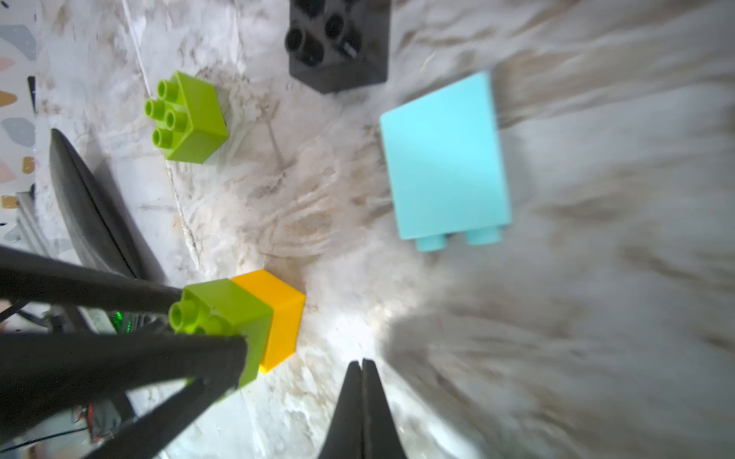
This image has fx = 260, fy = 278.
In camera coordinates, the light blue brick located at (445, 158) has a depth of 7.4 cm.
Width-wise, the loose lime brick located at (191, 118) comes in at 3.7 cm.
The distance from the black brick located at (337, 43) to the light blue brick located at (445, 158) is 4.7 cm.
